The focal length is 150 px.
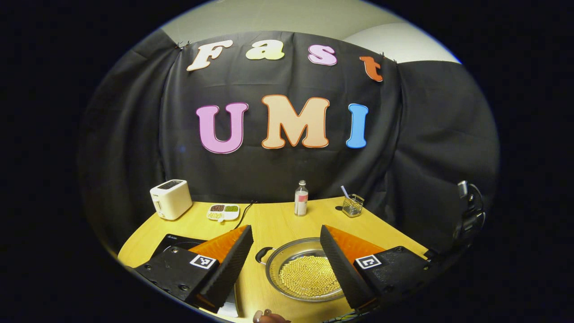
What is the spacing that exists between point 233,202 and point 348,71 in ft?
3.706

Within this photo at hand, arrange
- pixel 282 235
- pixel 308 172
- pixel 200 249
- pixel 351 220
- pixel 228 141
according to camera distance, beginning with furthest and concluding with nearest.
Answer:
pixel 308 172
pixel 228 141
pixel 351 220
pixel 282 235
pixel 200 249

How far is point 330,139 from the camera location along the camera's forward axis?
72.8 cm

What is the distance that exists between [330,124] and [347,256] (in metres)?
0.730

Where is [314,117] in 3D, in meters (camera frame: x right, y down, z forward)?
(0.135, -0.273, 0.679)

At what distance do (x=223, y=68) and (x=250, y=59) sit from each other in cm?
16.7

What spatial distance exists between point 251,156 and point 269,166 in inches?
4.20

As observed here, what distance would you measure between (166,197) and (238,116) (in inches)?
21.67

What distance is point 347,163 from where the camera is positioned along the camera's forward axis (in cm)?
79.1

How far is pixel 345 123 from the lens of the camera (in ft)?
2.346

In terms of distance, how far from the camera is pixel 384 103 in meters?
0.686

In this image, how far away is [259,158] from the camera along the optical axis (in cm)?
71.8

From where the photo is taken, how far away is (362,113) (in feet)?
2.317

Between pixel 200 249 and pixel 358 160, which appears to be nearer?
pixel 200 249

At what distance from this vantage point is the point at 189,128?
0.644 metres

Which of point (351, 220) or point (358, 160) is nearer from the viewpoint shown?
point (351, 220)

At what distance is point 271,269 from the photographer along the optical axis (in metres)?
0.249

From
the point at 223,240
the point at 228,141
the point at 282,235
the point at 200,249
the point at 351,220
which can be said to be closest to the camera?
the point at 200,249

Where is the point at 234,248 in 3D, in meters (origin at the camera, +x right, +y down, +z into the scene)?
(-0.044, 0.078, 0.094)

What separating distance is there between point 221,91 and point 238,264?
81.5cm

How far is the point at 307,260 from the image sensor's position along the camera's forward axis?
0.317m

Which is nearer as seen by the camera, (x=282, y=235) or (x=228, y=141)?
(x=282, y=235)

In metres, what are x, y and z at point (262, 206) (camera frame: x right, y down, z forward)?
(-0.129, 0.246, 0.711)
